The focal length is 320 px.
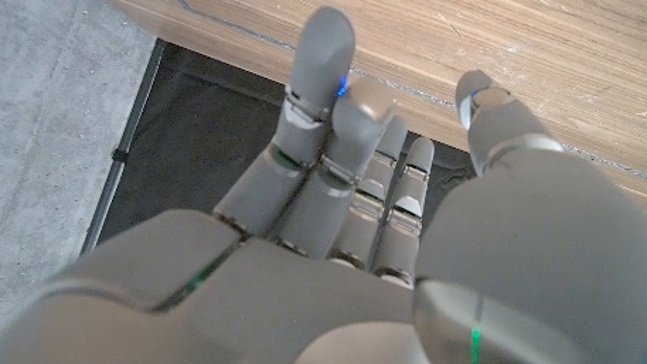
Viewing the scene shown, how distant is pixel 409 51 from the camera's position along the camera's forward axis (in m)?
0.360

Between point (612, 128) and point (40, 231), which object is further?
point (40, 231)

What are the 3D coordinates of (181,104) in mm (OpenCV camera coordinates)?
(-320, -167, 797)

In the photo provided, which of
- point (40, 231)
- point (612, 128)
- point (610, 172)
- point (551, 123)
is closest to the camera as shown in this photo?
point (612, 128)

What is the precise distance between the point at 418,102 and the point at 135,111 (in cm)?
66.7

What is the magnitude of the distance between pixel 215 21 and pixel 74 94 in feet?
1.133

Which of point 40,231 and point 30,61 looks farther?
point 40,231

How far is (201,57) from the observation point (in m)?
0.785

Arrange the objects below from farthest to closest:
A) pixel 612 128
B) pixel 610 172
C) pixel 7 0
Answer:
1. pixel 7 0
2. pixel 610 172
3. pixel 612 128

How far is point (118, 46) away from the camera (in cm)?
73.1

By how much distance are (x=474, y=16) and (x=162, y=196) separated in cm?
75.0

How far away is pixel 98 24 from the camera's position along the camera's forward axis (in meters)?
0.673

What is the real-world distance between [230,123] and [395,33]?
52.0 cm

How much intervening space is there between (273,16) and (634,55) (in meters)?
0.382

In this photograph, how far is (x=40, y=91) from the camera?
2.026ft

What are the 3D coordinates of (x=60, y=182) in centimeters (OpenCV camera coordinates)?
(-51.0, 0.1, 71.3)

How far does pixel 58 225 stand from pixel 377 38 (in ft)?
2.459

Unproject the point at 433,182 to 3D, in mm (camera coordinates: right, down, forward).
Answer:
(263, 0, 712)

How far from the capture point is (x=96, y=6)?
658mm

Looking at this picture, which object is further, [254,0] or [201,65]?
[201,65]

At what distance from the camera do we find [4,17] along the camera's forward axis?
536 millimetres

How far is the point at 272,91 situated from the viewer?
2.459 ft

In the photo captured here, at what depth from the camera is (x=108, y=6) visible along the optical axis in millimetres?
676
